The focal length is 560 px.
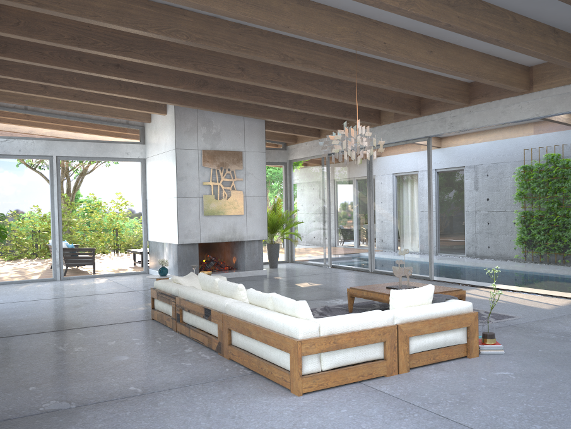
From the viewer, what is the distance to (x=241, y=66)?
873 centimetres

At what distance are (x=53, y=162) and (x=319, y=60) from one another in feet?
22.6

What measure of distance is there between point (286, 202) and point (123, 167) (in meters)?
4.35

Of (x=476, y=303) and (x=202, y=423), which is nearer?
(x=202, y=423)

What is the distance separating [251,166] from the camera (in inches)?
477

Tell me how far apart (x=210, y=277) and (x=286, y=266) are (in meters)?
7.67

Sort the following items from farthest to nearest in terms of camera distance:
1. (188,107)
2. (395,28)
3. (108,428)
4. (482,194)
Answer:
(482,194) → (188,107) → (395,28) → (108,428)

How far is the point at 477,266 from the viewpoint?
44.5 feet

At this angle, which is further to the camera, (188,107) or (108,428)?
(188,107)

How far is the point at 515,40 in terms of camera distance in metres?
6.62

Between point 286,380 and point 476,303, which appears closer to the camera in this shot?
point 286,380

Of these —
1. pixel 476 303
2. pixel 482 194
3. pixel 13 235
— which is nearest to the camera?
pixel 476 303

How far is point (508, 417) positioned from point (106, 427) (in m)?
2.64

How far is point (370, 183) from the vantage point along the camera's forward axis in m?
12.2

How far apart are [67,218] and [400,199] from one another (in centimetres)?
717

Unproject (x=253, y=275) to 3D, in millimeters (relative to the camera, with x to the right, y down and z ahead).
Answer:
(-684, 1329, 12127)

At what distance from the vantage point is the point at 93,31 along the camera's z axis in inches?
300

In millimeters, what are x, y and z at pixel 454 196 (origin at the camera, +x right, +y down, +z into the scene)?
(4737, -494, 15635)

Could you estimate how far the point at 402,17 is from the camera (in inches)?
273

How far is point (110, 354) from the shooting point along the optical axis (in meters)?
5.57

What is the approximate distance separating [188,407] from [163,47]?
5.68 meters

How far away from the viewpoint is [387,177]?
1171 cm

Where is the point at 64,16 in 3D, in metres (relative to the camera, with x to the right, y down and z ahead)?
(-2.51, -2.24, 6.41)
